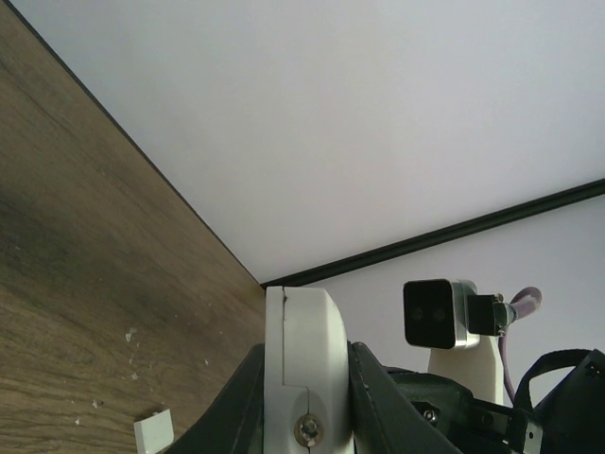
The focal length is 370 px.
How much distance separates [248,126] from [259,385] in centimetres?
58.6

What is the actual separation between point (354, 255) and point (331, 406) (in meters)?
0.946

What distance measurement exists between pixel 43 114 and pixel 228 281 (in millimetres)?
448

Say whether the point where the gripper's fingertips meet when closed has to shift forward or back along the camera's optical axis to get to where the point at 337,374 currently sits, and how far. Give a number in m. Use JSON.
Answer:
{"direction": "back", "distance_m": 0.027}

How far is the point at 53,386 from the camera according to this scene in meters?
0.304

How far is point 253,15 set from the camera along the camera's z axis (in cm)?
48.5

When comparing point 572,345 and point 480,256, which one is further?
point 480,256

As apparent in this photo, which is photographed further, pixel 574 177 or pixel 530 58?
pixel 574 177

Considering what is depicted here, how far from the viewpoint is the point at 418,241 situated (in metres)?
0.977

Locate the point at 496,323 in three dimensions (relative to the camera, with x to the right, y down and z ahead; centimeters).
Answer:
(10.7, 5.2, 20.6)

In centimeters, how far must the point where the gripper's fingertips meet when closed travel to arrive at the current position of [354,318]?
86.2

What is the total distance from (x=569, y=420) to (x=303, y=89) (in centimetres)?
52.4

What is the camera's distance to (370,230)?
92.6cm

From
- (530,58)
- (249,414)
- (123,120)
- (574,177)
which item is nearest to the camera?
(249,414)

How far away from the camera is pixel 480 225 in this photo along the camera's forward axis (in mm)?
957

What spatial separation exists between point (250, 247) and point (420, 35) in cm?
56.3

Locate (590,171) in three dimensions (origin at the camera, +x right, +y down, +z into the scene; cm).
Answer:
(69.9, -14.4, 90.1)

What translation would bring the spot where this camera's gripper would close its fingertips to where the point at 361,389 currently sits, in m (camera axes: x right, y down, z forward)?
(0.011, -0.003, -0.021)

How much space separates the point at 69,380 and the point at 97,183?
23.1 centimetres

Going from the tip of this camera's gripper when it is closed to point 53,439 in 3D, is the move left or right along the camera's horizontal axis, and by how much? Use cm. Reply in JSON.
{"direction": "left", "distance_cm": 20.0}

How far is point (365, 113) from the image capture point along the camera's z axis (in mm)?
642

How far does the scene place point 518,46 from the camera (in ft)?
1.951

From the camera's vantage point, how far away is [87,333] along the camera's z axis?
357mm

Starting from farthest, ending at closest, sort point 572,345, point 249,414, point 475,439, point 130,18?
point 572,345
point 130,18
point 475,439
point 249,414

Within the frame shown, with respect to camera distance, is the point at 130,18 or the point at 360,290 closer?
the point at 130,18

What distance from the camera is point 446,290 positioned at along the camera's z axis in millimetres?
220

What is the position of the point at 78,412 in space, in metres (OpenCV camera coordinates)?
(-0.198, 0.159, 0.319)
